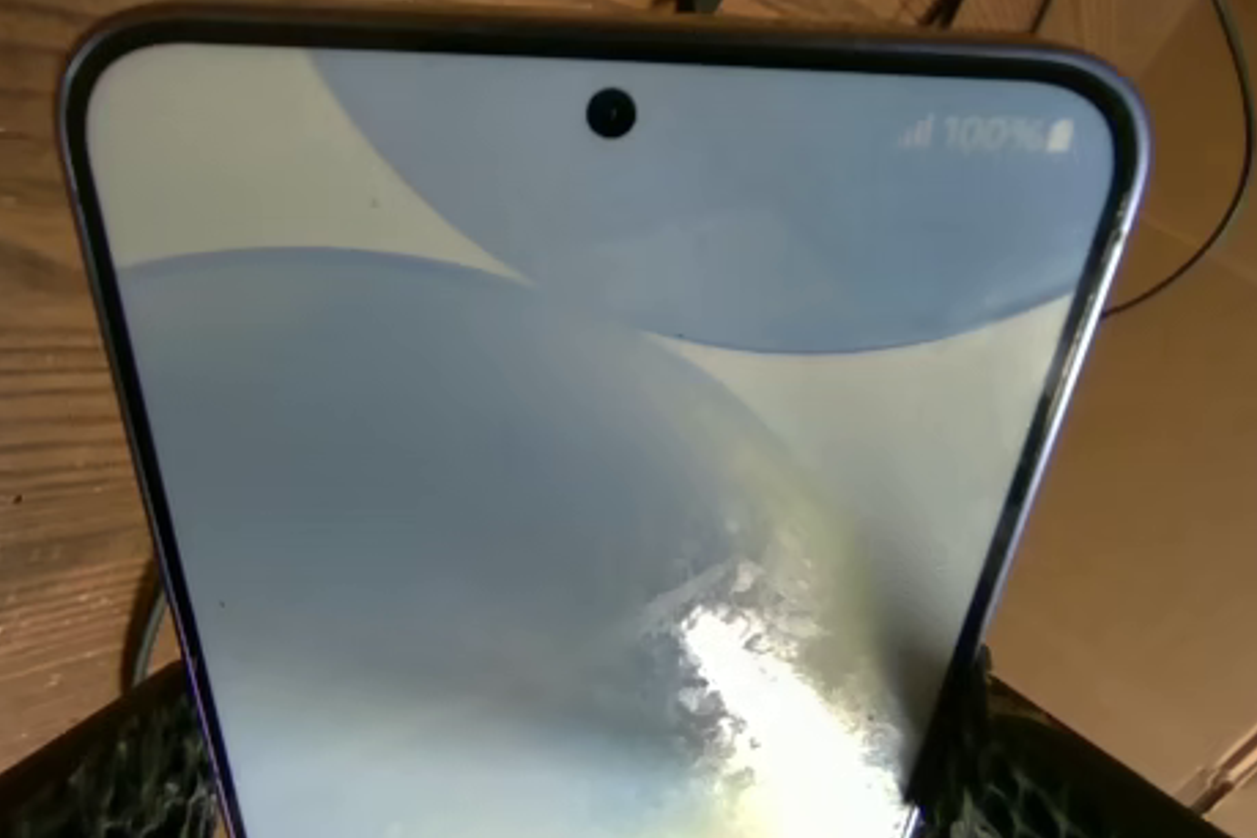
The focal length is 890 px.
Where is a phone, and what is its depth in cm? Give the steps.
Pixel: (592, 475)
Edge pixels: (132, 446), (1052, 446)
Size in pixels = 1052 - 132 = 920 px
Actual size ≈ 7.4 cm
Distance = focal length * actual size / size in pixels = 890 * 7.4 / 920 = 7.2 cm
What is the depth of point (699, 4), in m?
0.223
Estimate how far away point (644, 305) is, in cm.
6.6
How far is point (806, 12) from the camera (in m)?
0.276
